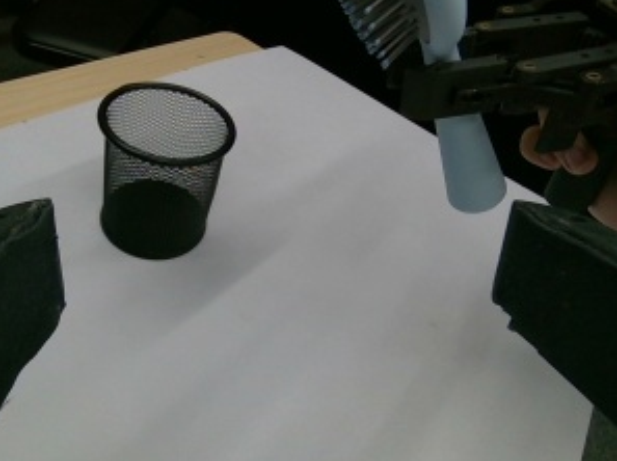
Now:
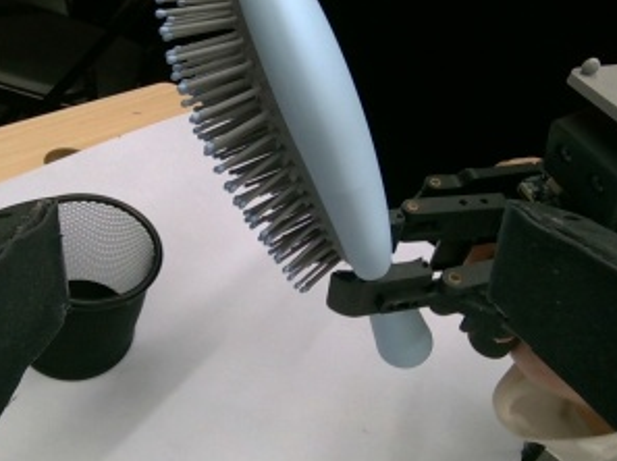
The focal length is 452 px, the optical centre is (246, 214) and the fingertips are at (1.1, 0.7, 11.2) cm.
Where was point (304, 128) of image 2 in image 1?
out of view
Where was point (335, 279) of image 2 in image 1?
[409, 71]
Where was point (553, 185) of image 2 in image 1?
out of view
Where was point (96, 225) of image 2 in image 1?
[170, 111]
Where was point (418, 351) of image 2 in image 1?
[490, 190]
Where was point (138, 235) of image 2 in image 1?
[210, 114]
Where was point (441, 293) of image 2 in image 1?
[515, 83]
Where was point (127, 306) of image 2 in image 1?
[203, 170]
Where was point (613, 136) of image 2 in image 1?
out of view
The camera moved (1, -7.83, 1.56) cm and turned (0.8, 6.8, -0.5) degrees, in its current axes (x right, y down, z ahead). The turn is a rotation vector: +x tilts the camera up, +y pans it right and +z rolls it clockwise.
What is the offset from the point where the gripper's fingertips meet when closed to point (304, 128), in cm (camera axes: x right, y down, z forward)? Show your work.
Same point in image 1: out of view, so can't triangulate
Depth by eye ≈ 12.6 cm
Right of the camera = (x - centre x) · depth / focal length = (304 - 246) · 12.6 / 452 = 1.6 cm
Down from the camera = (y - centre y) · depth / focal length = (128 - 214) · 12.6 / 452 = -2.4 cm
Offset = (right, down, depth) - fingertips = (1.6, -2.4, 12.6) - (1.1, 0.7, 11.2) = (0.5, -3.1, 1.4) cm
Between the fingers? no
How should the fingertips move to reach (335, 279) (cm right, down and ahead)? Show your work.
Same point in image 1: (409, 71)
Lens distortion: small
With the camera's turn undone = (409, 71) rotated by (-0.8, -6.8, 0.5) degrees = (351, 84)
Shift in y = 84 - 279 = -195 px
Pixels from centre = 84 - 214 = -130 px
Depth = (focal length · move down - pixels from centre · move ahead) / shift = (452 · (-7.83) - (-130) · 1.56) / (-195) = (-3539.16 - (-202.8)) / (-195) = -3336.36 / (-195) = 17.1 cm
Right of the camera = (x - centre x) · depth / focal length = (335 - 246) · 17.1 / 452 = 3.4 cm
Down from the camera = (y - centre y) · depth / focal length = (279 - 214) · 17.1 / 452 = 2.5 cm
Offset = (right, down, depth) - fingertips = (3.4, 2.5, 17.1) - (1.1, 0.7, 11.2) = (2.3, 1.8, 5.9) cm
Between the fingers? no
